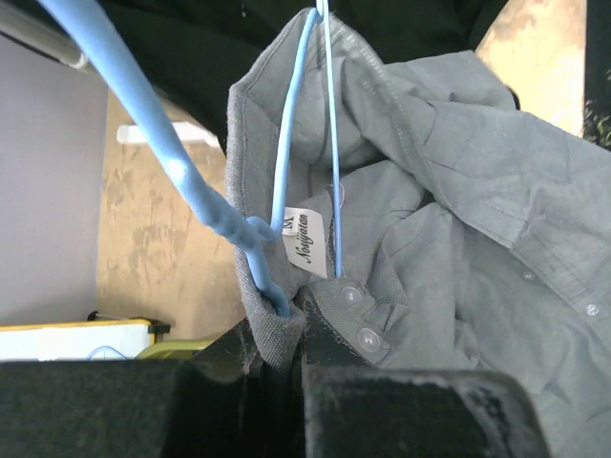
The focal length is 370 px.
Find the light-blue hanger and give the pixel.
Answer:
[173,161]

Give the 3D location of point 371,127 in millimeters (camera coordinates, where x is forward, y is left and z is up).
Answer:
(291, -48, 82)

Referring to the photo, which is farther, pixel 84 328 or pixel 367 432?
pixel 84 328

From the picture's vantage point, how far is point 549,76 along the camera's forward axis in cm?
43.5

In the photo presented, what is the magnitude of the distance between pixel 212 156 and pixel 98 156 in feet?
0.712

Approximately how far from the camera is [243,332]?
94 mm

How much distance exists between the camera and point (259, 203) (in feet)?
0.397

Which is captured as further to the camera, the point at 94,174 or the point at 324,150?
the point at 94,174

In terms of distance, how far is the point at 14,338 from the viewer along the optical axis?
0.475 meters

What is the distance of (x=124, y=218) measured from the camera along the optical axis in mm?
609

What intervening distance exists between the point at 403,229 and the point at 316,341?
0.192 m

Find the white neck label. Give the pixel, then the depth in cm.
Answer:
(304, 239), 14.8 cm

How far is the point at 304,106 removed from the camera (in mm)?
226

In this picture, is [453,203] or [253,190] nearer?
[253,190]

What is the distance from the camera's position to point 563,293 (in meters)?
0.349

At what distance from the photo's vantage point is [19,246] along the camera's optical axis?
512mm

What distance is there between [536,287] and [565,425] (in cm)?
13.6

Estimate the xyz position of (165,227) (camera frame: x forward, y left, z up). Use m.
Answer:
(0.585, 0.228, 0.007)

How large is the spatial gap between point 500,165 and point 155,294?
0.514 meters
